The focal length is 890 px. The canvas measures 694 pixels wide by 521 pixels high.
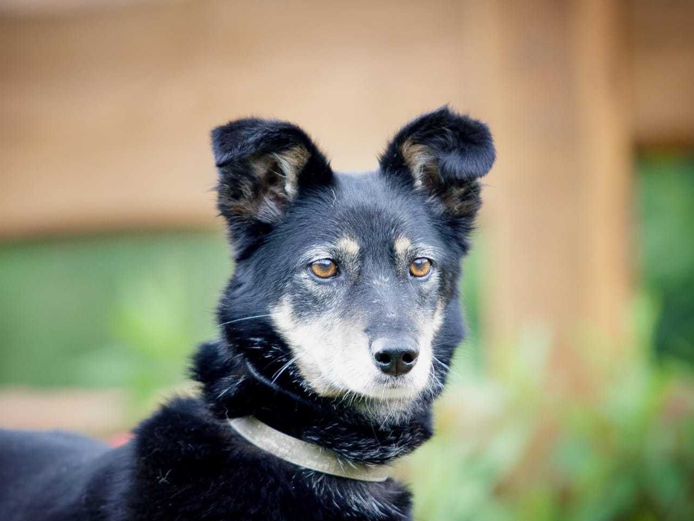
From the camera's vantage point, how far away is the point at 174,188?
19.1ft

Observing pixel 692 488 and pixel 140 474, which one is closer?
pixel 140 474

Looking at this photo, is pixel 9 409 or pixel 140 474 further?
pixel 9 409

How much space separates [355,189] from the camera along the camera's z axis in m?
2.80

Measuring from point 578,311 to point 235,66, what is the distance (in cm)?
266

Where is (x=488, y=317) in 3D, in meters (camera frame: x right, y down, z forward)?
(0.87, 0.35, 5.50)

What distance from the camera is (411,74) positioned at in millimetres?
5755

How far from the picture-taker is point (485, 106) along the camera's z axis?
549 cm

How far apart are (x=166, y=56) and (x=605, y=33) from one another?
275 centimetres

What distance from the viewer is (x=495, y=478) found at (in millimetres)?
5021

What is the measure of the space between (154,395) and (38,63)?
7.84 ft

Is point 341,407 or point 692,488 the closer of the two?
point 341,407

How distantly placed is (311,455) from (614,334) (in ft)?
10.6

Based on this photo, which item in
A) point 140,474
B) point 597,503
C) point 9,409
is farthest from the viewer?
point 9,409

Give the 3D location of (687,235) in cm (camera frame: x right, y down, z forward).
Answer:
(224, -16, 593)

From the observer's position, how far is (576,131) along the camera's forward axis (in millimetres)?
5247

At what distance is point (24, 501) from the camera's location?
2610mm

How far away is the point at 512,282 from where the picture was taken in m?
5.29

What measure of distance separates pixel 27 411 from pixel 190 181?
5.87 feet

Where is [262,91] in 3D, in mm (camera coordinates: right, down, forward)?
(-549, -1096, 5800)

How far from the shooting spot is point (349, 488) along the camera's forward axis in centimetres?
252

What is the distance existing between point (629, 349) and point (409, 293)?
278cm

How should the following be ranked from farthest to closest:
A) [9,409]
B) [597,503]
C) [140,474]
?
[9,409] > [597,503] > [140,474]
